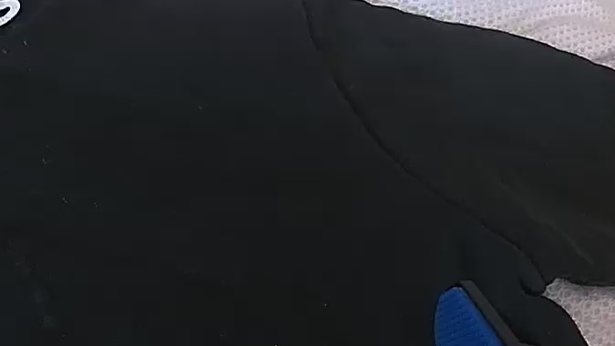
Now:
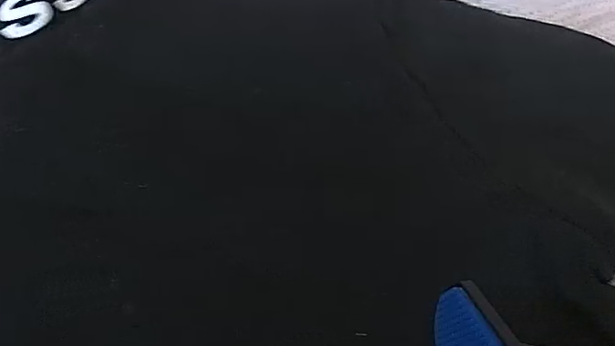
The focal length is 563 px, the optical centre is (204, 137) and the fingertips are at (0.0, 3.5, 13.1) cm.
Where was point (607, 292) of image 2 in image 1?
[537, 303]
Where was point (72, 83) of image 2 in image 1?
[10, 97]
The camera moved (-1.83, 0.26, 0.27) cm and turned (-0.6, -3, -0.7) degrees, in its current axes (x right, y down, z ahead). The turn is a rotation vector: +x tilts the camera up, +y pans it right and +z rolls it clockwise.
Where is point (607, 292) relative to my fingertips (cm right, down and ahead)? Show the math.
Same point in image 1: (537, 303)
Lens distortion: too large to triangulate
Depth: about 15.6 cm
Right of the camera: about 14.3 cm
Down from the camera: about 5.5 cm
From the fingertips = (right, down, depth) - fingertips = (14.3, 5.5, 15.6) - (0.0, 3.5, 13.1) = (14.3, 2.0, 2.5) cm
Would closing now pinch that exact spot? no
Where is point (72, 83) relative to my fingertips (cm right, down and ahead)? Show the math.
Same point in image 1: (10, 97)
Lens distortion: too large to triangulate
Depth: about 20.8 cm
Right of the camera = (x - centre x) * depth / focal length = (72 - 204) * 20.8 / 563 = -4.9 cm
Down from the camera = (y - centre y) * depth / focal length = (83 - 137) * 20.8 / 563 = -2.0 cm
From the fingertips = (right, down, depth) - fingertips = (-4.9, -2.0, 20.8) - (0.0, 3.5, 13.1) = (-4.9, -5.5, 7.7) cm
Would closing now pinch that exact spot? no
